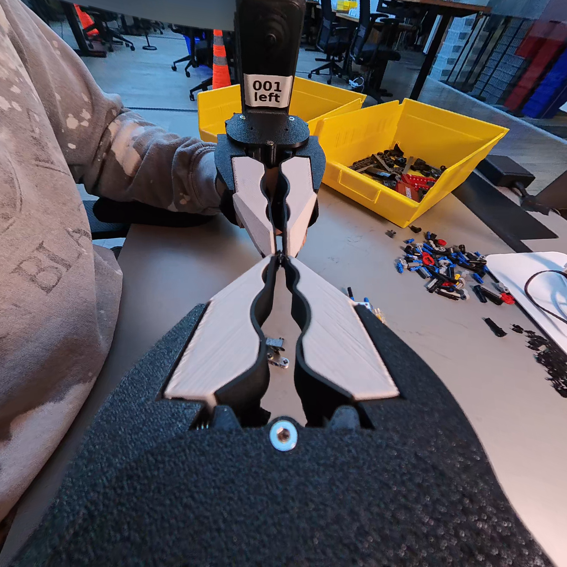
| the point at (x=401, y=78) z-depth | 389 centimetres |
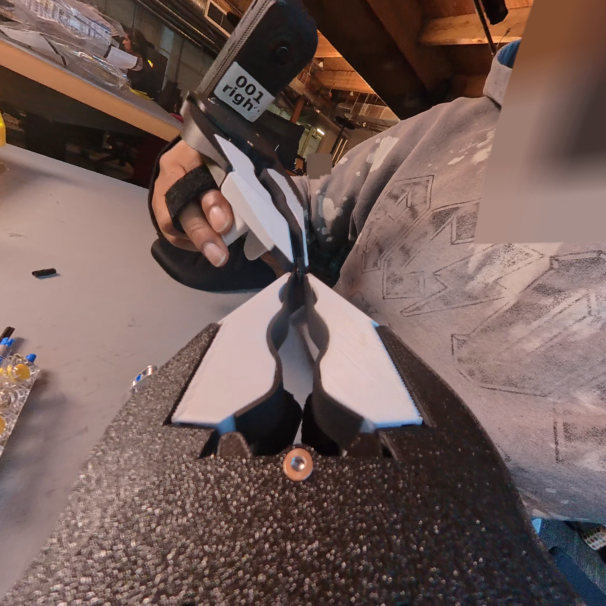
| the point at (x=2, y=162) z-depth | 36 centimetres |
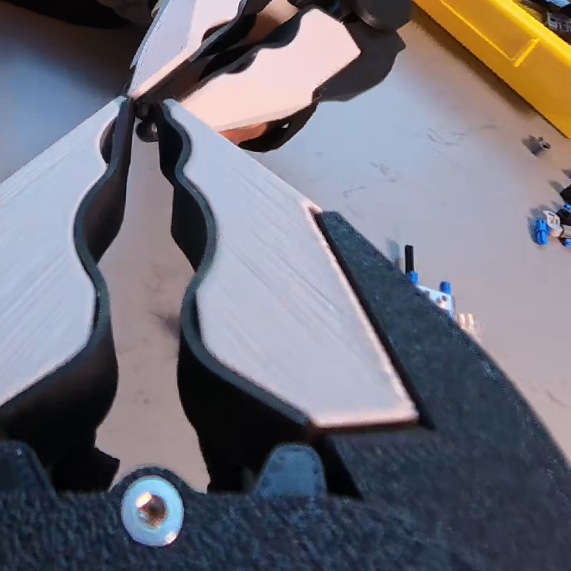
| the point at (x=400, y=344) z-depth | 8 centimetres |
